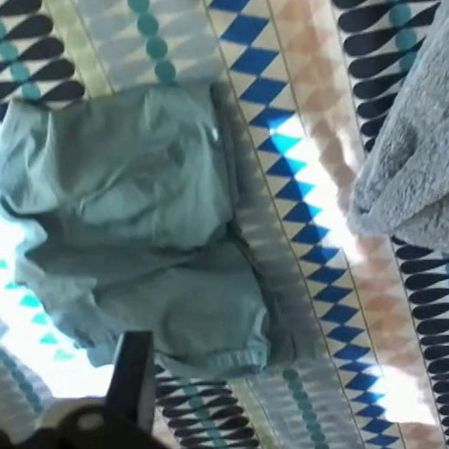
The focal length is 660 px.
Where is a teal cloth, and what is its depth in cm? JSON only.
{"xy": [114, 171], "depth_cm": 54.7}
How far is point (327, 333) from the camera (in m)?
0.68
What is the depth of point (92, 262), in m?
0.60
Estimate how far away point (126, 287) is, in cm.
61.5
